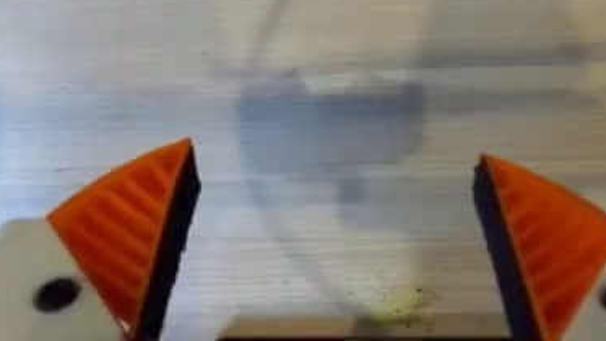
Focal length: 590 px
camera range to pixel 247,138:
0.319 meters
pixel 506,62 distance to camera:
0.291 meters
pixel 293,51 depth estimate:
0.301 meters
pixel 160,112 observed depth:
0.319 meters
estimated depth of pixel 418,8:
0.287 meters
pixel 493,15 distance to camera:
0.285 meters
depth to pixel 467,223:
0.321 meters
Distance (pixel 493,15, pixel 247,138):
0.140 meters
